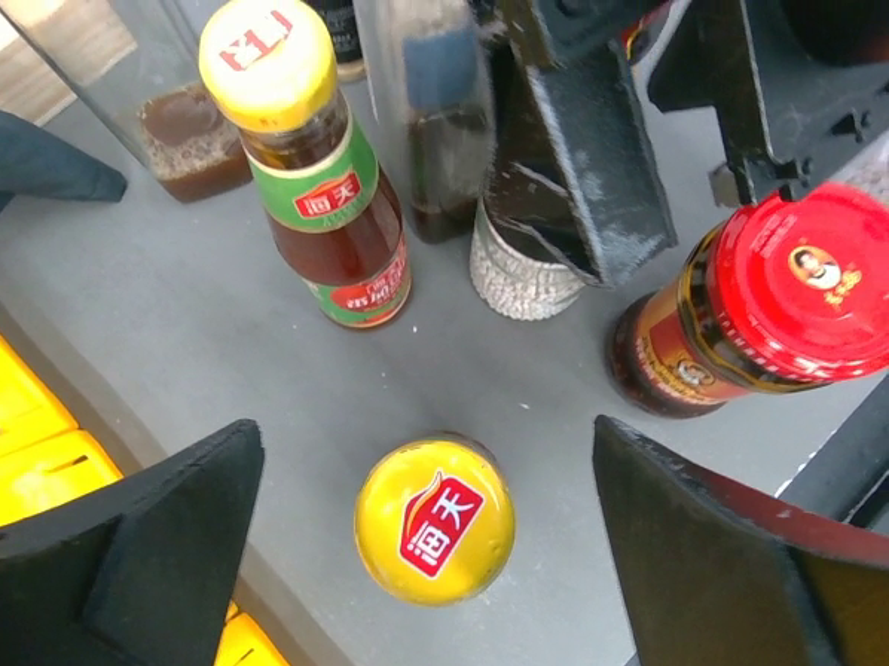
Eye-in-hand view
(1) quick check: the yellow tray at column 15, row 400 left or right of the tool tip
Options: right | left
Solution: left
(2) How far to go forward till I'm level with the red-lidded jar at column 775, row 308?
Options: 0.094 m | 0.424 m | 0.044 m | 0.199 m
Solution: 0.044 m
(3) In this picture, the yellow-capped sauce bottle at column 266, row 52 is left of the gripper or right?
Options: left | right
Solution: left
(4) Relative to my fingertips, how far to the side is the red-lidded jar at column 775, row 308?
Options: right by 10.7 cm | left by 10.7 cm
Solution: right by 10.7 cm
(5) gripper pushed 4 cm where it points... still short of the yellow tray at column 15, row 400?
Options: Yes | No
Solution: Yes
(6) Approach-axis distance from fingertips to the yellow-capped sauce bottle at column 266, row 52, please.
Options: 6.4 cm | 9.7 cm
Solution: 6.4 cm
